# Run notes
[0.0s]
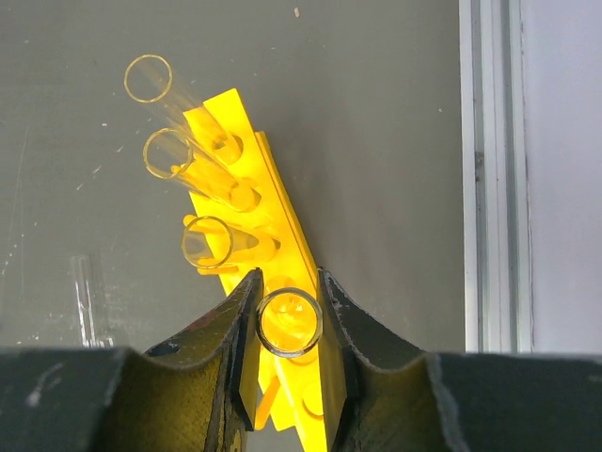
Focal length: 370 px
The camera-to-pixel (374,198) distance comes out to twelve inches.
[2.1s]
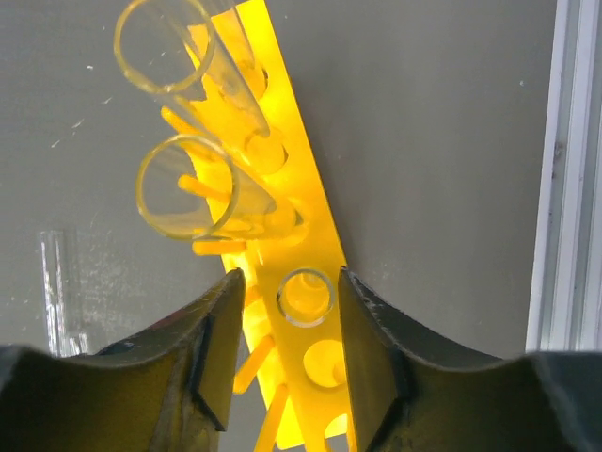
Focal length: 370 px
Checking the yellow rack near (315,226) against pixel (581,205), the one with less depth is the yellow rack near (315,226).
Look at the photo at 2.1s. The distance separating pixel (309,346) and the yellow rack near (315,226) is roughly two inches.
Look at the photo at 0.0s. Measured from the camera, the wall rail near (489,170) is thirteen inches away.
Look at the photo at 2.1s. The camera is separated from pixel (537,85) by nine inches.
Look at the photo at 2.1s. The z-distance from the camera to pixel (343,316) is five inches.
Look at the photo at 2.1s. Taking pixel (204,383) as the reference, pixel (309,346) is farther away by three inches.
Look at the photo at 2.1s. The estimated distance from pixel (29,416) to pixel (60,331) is eleven inches.
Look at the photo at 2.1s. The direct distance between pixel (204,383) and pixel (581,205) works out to eleven inches.
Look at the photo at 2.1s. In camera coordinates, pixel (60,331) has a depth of ten inches.
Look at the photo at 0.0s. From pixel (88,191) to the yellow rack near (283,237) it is nine inches.
